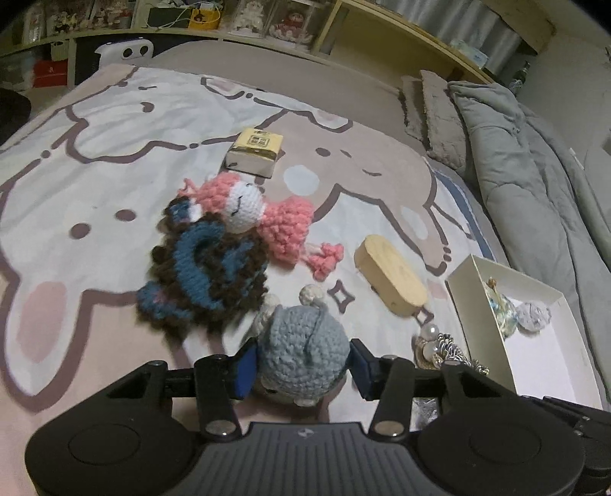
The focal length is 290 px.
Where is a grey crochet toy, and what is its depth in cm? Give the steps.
Position in the image: (301, 352)
Opposite edges: (258, 353), (348, 340)
Size in pixels = √((348 - 258)² + (353 - 340)²) = 91 px
Actual size ≈ 4.3 cm
Distance = focal length · actual size / size in pixels = 290 · 4.3 / 91 = 13.7 cm
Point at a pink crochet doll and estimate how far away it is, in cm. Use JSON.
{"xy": [267, 217], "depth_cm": 22.8}
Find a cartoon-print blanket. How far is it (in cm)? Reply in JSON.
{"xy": [95, 152], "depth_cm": 22.6}
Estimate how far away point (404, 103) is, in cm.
82.2
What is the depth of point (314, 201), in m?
0.312
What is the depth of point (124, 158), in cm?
24.0
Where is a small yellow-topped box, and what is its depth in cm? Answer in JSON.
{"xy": [253, 152], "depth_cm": 28.6}
